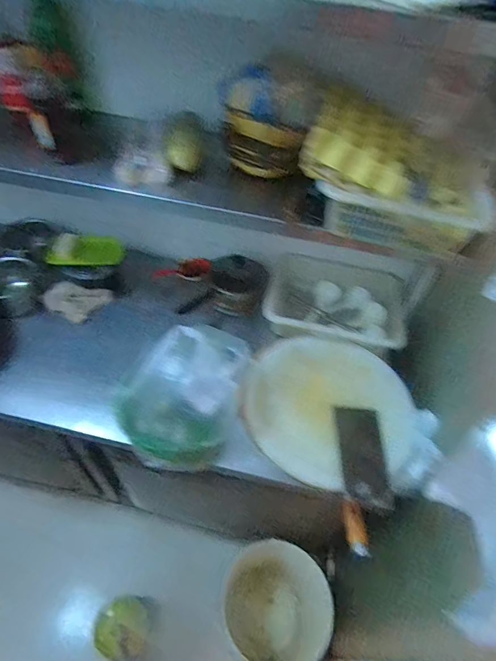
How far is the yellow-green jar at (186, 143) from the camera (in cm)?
73.6
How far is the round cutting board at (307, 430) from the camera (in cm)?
87.7
